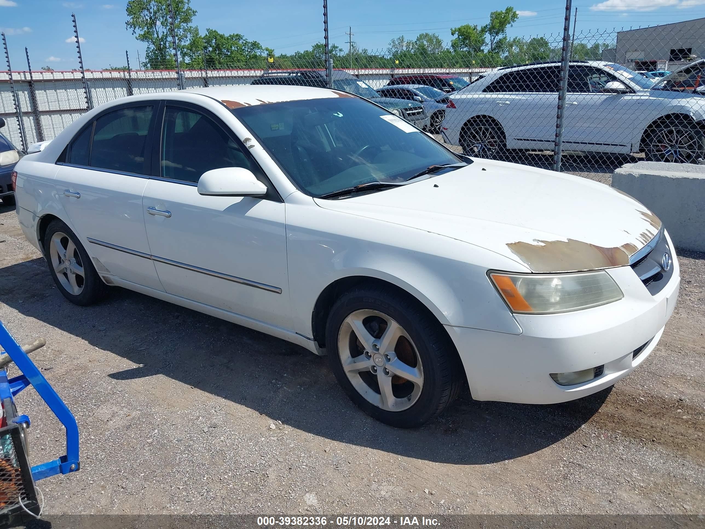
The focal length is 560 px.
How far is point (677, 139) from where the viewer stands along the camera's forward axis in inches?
319

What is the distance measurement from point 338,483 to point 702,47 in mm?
21406

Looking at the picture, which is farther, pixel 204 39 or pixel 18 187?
pixel 204 39

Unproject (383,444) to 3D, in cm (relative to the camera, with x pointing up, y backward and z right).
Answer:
(-92, -288, 16)

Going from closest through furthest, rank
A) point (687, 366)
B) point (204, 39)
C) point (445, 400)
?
1. point (445, 400)
2. point (687, 366)
3. point (204, 39)

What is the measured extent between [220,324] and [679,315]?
11.5 feet

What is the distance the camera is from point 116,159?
13.6ft

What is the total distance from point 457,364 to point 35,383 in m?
1.84

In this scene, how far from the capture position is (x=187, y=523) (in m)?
2.43

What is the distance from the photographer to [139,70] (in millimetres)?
14281

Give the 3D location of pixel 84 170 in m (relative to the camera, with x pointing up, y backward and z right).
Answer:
(0.73, -4.34, -2.08)

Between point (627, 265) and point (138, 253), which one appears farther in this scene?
point (138, 253)

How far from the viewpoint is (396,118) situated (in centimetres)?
425

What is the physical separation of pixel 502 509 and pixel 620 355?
2.87 feet

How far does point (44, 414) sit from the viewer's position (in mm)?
3311

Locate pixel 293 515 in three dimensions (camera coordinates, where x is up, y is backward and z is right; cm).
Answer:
(-110, -245, -26)

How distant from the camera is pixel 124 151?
4121 mm

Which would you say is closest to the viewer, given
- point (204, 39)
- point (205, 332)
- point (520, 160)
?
point (205, 332)

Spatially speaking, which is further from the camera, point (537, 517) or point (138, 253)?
point (138, 253)

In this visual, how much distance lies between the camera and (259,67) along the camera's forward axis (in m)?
22.5

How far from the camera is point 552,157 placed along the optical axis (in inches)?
416

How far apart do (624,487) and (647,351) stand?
2.25 feet

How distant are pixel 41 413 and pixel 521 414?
279 cm
